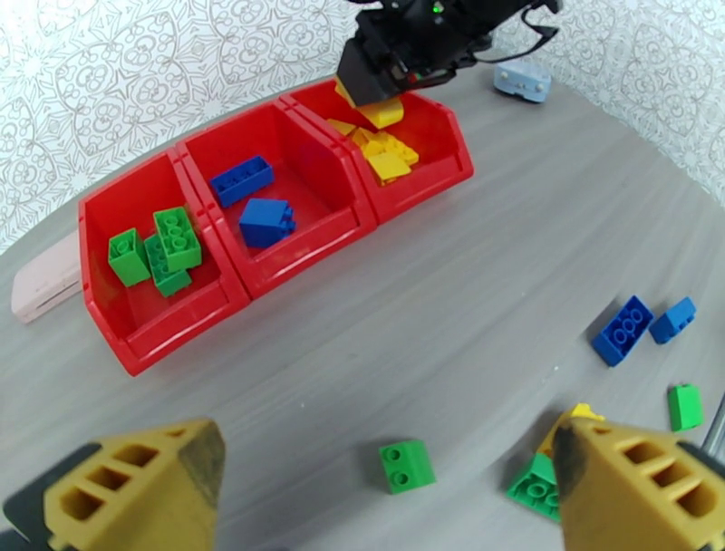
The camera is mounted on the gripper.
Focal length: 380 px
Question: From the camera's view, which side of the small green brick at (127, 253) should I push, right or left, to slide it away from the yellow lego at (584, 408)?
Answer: right

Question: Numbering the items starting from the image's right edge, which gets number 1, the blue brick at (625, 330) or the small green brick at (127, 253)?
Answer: the blue brick

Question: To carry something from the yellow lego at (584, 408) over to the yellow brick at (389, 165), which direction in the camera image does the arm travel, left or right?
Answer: left

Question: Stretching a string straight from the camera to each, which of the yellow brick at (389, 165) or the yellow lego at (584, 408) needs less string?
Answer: the yellow lego

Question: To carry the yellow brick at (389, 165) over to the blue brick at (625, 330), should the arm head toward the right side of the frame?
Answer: yes

